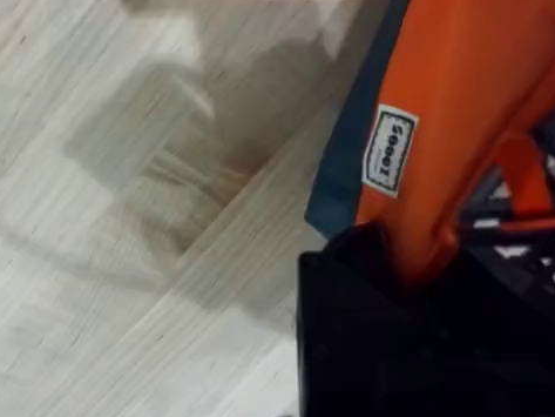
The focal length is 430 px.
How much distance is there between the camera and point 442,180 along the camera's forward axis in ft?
0.53

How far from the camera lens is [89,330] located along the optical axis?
0.804 ft

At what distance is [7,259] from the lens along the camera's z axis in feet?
0.72

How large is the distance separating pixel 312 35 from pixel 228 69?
4.5 cm

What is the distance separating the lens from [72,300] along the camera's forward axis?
0.24 metres

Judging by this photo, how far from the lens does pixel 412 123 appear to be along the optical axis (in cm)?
16.9

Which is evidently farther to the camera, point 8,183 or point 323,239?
point 323,239

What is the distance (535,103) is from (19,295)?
252mm

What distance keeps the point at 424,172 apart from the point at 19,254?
0.20m

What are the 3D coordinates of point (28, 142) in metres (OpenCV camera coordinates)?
(-0.115, -0.030, 0.202)

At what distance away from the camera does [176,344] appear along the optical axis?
0.26 meters

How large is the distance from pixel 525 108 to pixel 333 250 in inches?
3.28

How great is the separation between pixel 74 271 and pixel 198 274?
0.213 ft

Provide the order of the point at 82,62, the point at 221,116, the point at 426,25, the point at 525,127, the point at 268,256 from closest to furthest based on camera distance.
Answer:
the point at 525,127 < the point at 426,25 < the point at 82,62 < the point at 221,116 < the point at 268,256

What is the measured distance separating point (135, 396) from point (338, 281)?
187mm

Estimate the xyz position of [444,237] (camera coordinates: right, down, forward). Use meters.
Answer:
(0.063, 0.011, 0.160)

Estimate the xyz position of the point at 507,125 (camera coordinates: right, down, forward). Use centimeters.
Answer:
(8.1, -2.9, 14.7)

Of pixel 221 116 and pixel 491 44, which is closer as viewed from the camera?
pixel 491 44

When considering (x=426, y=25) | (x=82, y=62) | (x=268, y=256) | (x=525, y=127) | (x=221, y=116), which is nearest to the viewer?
(x=525, y=127)

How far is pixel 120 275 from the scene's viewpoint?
23.7cm

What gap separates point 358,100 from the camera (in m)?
0.21

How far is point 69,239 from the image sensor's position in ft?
0.73

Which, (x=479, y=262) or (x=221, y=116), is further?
(x=221, y=116)
